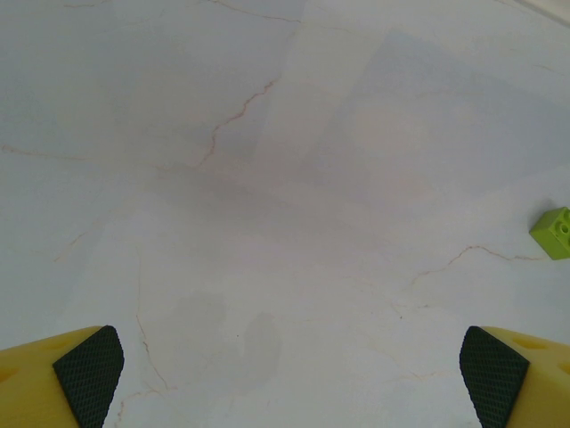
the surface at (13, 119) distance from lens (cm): 22.8
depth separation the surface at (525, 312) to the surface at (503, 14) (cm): 8.9
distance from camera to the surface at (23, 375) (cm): 6.5
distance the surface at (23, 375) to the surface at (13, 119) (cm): 22.8
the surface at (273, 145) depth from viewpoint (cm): 26.5
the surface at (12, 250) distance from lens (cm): 20.8
